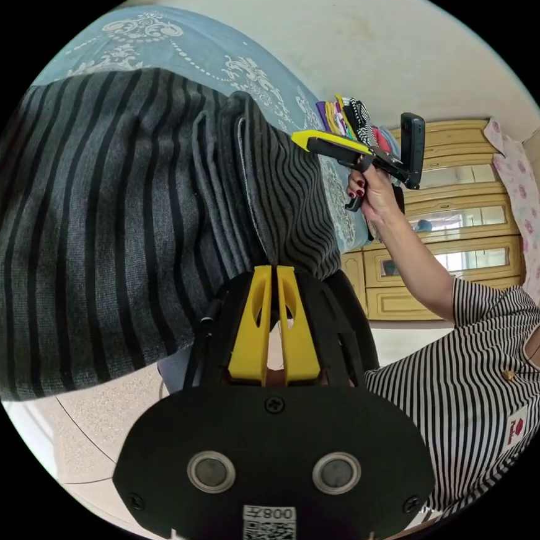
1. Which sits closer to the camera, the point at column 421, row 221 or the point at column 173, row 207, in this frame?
The point at column 173, row 207.
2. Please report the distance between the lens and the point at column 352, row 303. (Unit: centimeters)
46.0 centimetres.
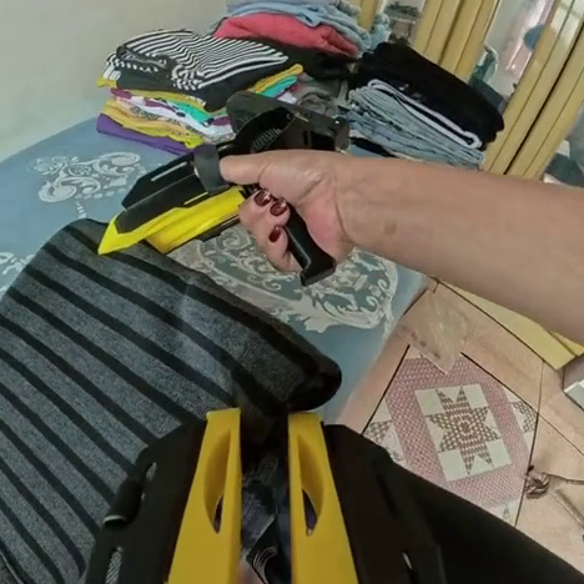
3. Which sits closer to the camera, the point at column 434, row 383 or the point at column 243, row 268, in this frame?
The point at column 243, row 268.
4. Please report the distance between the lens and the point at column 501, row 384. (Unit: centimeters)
149.3 centimetres.
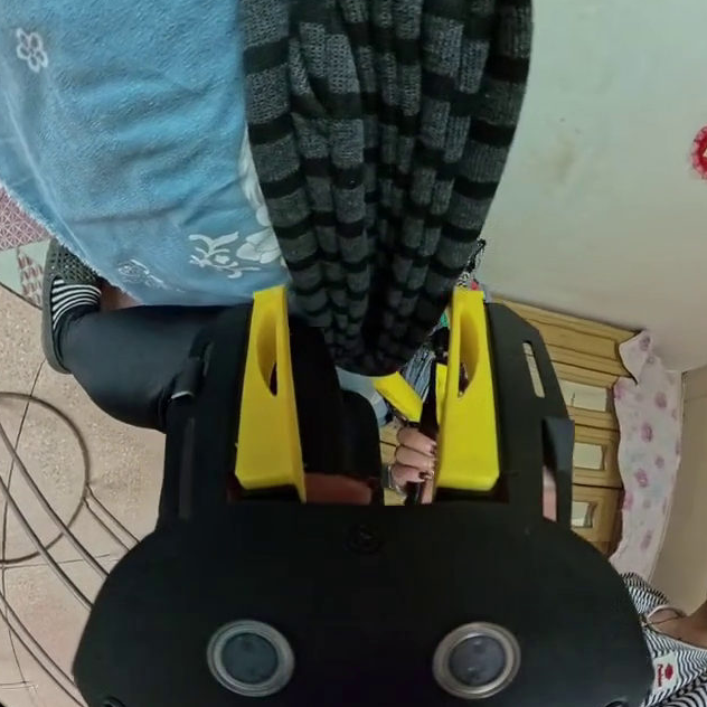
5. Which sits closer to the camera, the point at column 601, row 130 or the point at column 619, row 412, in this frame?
The point at column 601, row 130.
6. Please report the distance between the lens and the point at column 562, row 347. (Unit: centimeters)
212.6 centimetres.
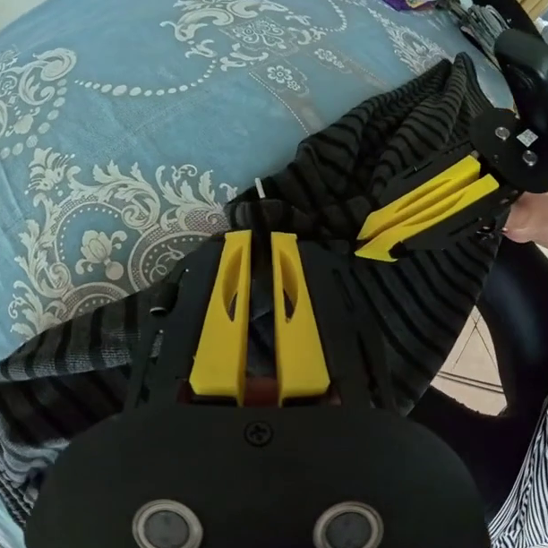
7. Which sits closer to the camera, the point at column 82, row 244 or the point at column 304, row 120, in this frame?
The point at column 82, row 244.
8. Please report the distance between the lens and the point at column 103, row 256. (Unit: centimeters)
25.4 centimetres.
